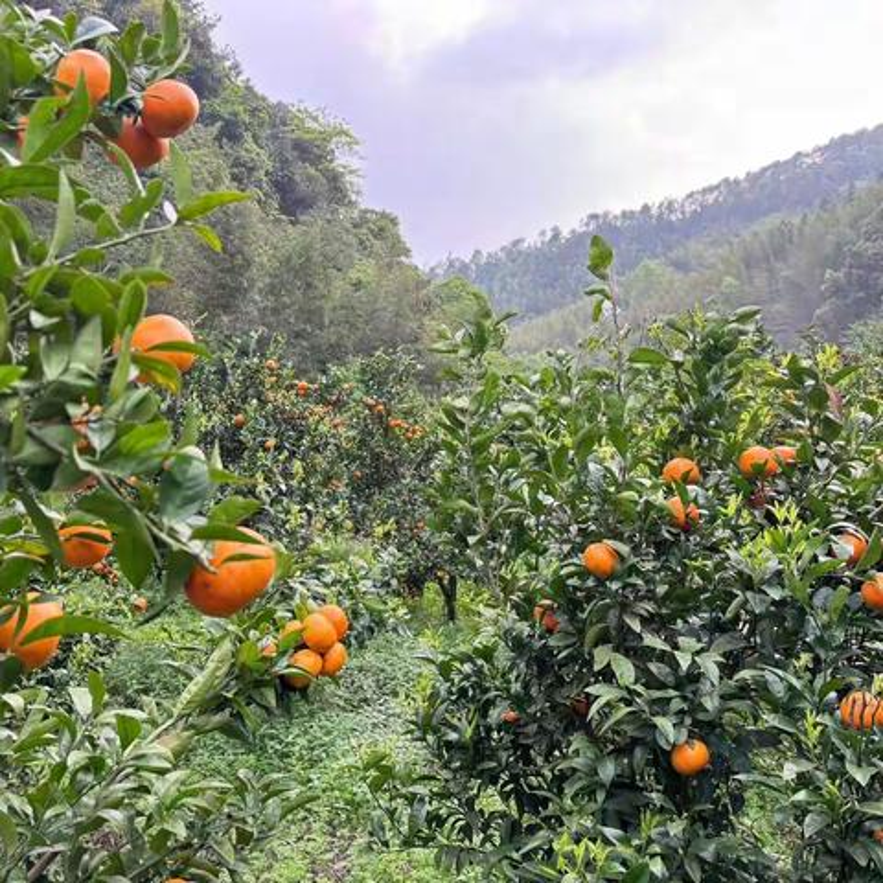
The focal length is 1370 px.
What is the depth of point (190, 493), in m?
0.962
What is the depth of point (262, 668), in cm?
150.1
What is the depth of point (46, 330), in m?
0.969
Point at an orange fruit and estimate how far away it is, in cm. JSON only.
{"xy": [232, 576], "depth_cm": 107.6}
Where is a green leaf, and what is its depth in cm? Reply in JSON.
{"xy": [72, 628], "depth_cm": 111.8}
